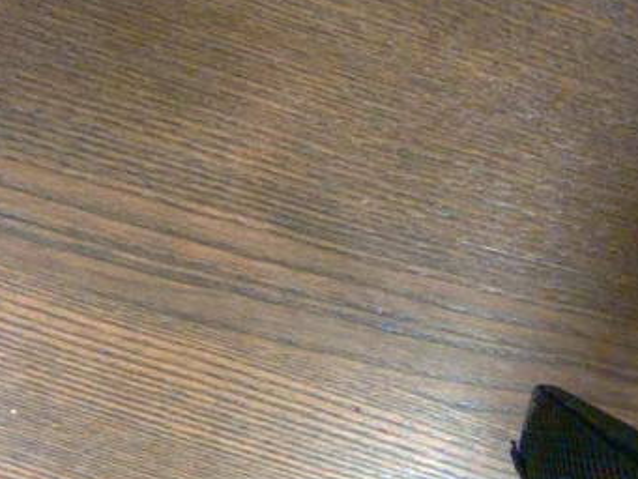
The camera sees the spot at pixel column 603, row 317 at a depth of 7.3 inches.
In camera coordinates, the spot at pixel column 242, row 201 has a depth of 6.5 inches.
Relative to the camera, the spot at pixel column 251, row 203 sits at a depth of 6.5 inches.
